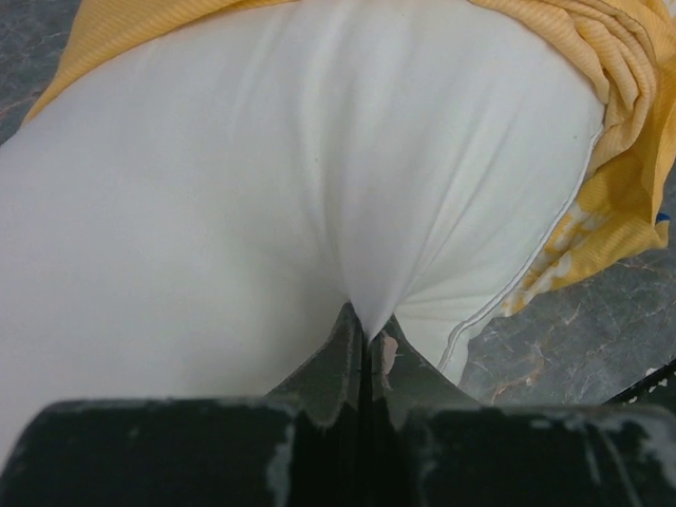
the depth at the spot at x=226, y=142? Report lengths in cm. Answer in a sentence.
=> The distance between the camera and the spot at x=226, y=142 comes out to 17.7 centimetres.
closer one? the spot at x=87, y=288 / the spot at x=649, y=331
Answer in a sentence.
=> In the comparison between the spot at x=87, y=288 and the spot at x=649, y=331, the closer to the camera is the spot at x=87, y=288.
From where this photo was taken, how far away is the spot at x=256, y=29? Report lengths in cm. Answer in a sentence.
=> The spot at x=256, y=29 lies at roughly 18.1 centimetres from the camera.
